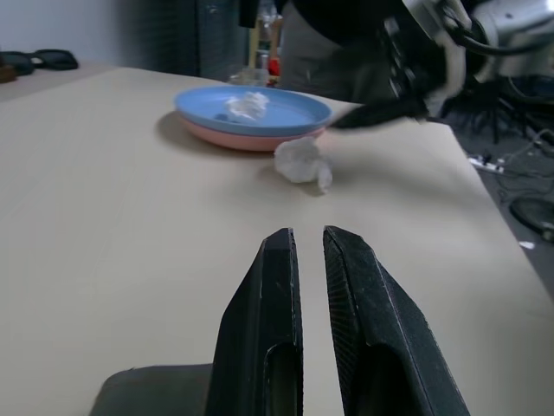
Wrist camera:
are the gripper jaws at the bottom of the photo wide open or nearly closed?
nearly closed
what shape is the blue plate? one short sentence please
the blue plate is round.
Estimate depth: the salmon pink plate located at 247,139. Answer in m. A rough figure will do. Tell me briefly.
The depth is 0.37 m.
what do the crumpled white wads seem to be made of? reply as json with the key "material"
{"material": "tissue paper"}
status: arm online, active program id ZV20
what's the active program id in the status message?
ZV20
